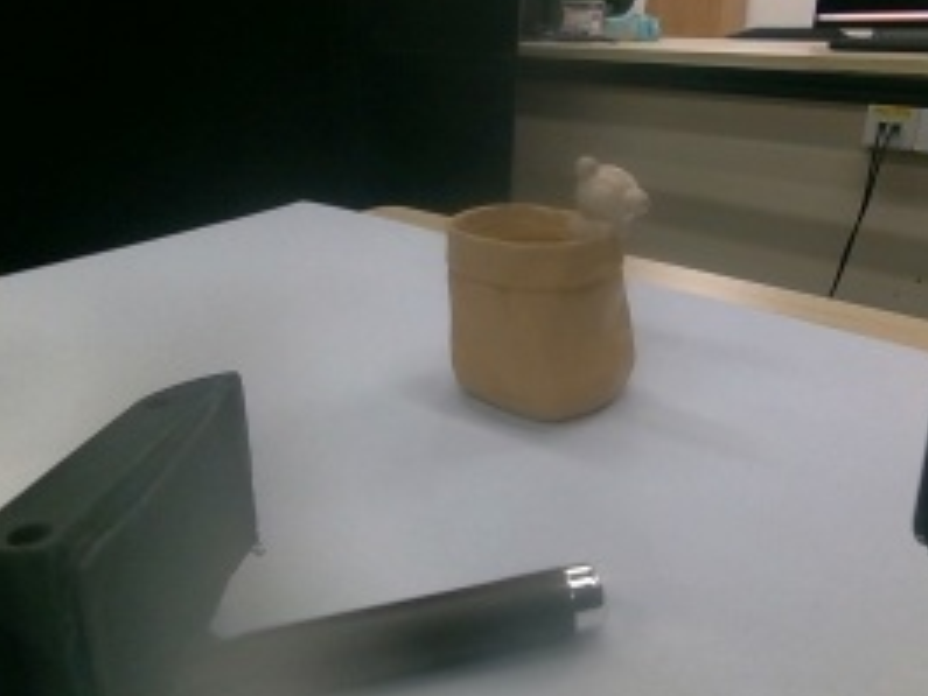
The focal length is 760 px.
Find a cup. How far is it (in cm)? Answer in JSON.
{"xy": [544, 306], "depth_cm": 30.4}
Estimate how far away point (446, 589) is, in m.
0.23
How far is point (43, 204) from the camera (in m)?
1.13
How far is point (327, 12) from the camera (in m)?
1.41
